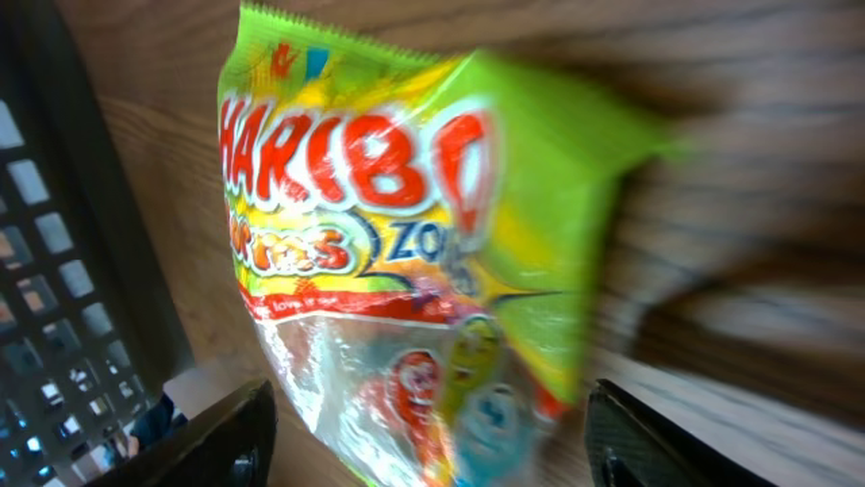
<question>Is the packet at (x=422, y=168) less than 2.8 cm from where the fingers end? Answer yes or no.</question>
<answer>no</answer>
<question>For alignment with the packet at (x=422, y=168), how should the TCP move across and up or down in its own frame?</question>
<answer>left: 0.1 cm and up: 4.7 cm</answer>
